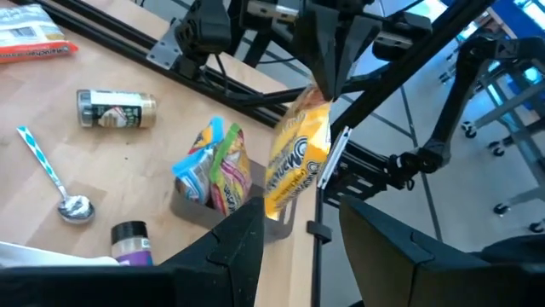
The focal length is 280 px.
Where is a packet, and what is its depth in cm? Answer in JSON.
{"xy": [192, 169], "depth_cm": 36.0}
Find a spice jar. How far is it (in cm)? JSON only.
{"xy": [131, 248], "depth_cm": 34.7}
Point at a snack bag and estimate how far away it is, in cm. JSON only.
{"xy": [230, 171], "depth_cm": 41.0}
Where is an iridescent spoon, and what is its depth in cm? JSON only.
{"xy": [77, 209], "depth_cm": 36.3}
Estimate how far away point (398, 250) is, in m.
0.065
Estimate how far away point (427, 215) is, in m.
2.256
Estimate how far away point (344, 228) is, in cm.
10.0
